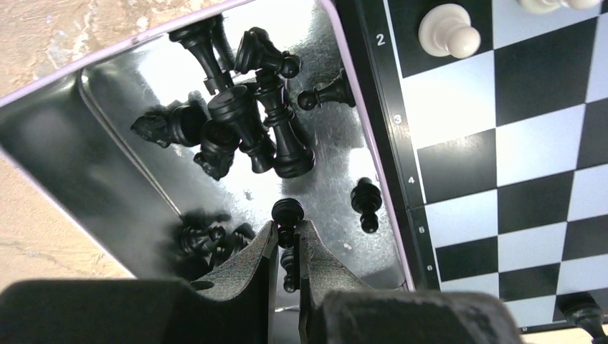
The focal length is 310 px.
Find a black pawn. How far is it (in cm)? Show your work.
Location: (366, 200)
Edge pixels: (351, 205), (381, 205)
Size in the image = 381 − 351 = 30 px
True size ≈ 1.5 cm
Distance = focal length × true size / size in the image = 310 × 1.5 / 30 = 15.5 cm
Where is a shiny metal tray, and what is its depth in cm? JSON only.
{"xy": [127, 185], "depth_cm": 14.6}
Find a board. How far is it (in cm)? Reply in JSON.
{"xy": [490, 120], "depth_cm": 12.0}
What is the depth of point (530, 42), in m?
0.103
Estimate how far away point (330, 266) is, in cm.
8.8
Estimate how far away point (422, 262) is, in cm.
17.1
